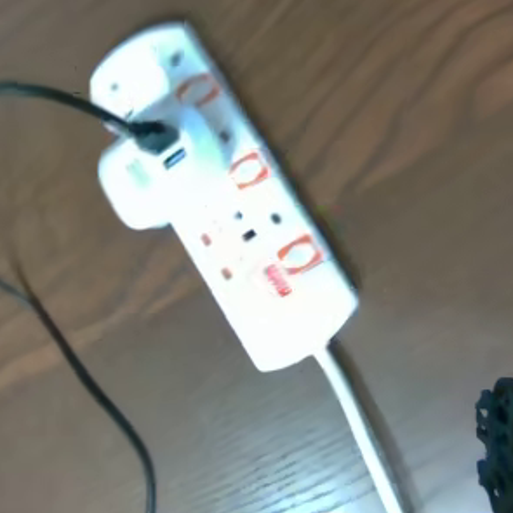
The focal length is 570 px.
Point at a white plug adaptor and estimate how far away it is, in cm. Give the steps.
Position in the image: (209, 188)
Edge pixels: (112, 53), (304, 357)
Size in the image = √((304 - 112)² + (357 - 53)²) = 360 px
Physical size ≈ 20.6 cm
Distance = focal length × physical size / size in the image = 570 × 20.6 / 360 = 32.6 cm
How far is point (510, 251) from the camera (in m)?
0.289
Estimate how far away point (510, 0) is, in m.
0.288
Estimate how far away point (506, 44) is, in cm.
28.9
